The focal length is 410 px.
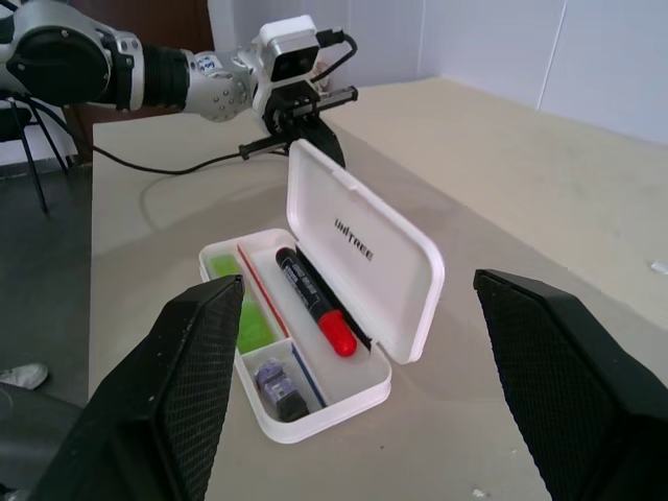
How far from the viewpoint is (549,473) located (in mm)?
70

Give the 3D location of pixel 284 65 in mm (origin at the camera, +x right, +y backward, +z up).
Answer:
(-36, -345, 153)

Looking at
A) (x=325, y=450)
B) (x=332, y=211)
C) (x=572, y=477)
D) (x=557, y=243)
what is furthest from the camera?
(x=557, y=243)

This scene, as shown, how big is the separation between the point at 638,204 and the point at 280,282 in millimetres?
434

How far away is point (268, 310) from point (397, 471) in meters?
0.149

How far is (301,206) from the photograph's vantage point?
14.84 inches

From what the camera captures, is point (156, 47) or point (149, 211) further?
point (149, 211)

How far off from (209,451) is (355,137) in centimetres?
63.0

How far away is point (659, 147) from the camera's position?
24.71 inches

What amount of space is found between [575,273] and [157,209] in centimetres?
43.3

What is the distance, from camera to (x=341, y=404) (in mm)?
240

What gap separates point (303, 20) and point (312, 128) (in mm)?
92

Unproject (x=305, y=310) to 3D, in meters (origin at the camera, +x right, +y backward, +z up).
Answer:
(-0.018, -0.325, -0.049)

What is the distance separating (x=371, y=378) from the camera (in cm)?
27.3

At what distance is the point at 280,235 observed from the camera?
38.8cm

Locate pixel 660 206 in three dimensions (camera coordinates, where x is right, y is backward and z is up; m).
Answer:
(0.390, -0.478, 0.048)

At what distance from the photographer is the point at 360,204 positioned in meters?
0.296

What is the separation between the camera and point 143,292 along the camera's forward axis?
0.348 m

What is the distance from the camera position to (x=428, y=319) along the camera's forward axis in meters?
0.252

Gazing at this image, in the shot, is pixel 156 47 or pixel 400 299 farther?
pixel 156 47

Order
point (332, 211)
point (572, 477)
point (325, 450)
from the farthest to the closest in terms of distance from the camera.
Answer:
point (332, 211) → point (325, 450) → point (572, 477)

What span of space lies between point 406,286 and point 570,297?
186mm
